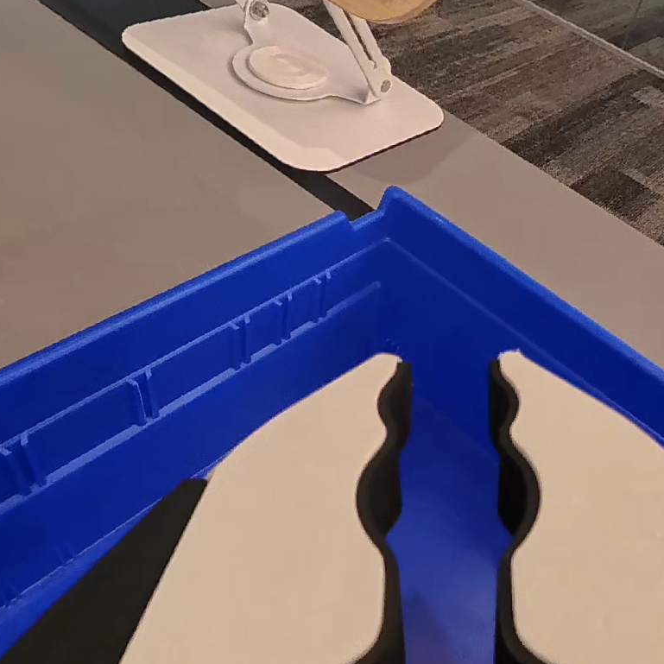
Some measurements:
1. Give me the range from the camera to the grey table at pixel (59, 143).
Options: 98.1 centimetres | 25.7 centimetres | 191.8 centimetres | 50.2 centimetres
50.2 centimetres
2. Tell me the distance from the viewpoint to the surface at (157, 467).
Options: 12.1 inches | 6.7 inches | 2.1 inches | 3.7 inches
12.1 inches
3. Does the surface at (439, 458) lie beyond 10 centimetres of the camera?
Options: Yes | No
Yes
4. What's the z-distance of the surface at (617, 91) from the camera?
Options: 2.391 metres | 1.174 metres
2.391 metres
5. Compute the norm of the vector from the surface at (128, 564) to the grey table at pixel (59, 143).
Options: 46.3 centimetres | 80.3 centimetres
46.3 centimetres
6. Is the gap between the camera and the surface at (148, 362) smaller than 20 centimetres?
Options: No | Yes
No
